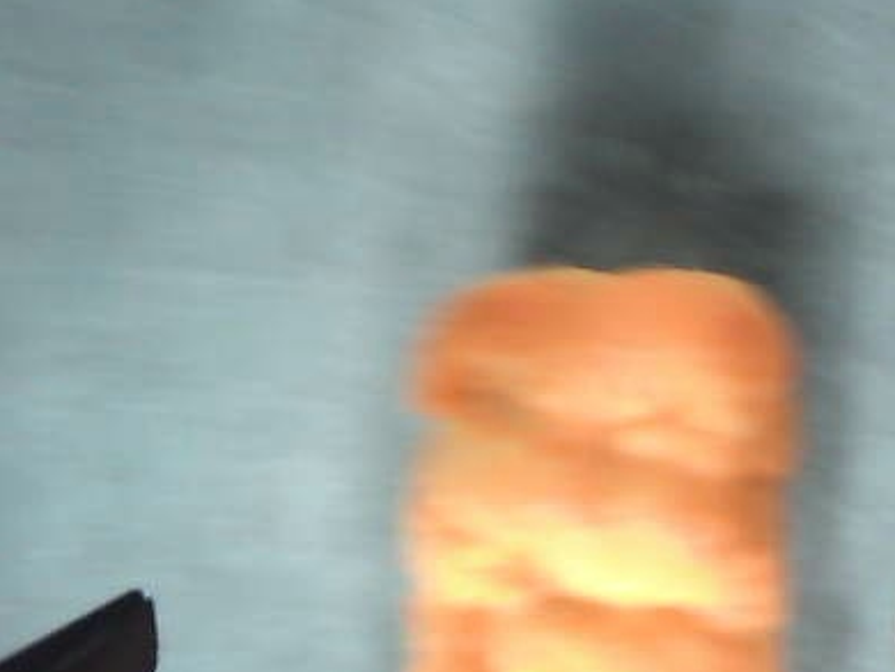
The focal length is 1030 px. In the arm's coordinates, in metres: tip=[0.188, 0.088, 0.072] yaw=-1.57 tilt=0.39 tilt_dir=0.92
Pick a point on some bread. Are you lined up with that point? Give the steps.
Bread: pixel (602, 608)
Where the gripper would land: (561, 591)
Gap right in the picture ≈ 0.005 m
Gap up in the picture ≈ -0.002 m
Picture right, in the arm's axes = (cos(yaw), sin(yaw)) = (cos(-1.57), sin(-1.57)) = (0.001, -1.000)
Picture up, in the arm's axes = (-sin(yaw), cos(yaw)) = (1.000, 0.001)
Move = gap right × picture right + gap up × picture up = 0.005 × (0.001, -1.000) + (-0.002) × (1.000, 0.001) = (-0.002, -0.005) m
New position = tip + move = (0.188, 0.088) + (-0.002, -0.005) = (0.186, 0.083) m
Distance to move = √((-0.002)² + (-0.005)²) = 0.005 m
Lined up (within 0.02 m)? 0.005 < 0.02, so yes
